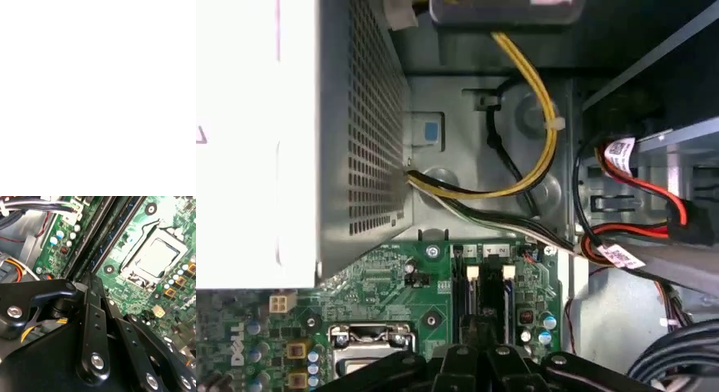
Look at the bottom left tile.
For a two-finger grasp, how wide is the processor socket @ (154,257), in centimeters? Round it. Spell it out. six centimetres
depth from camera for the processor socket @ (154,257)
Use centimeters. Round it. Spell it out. eighteen centimetres
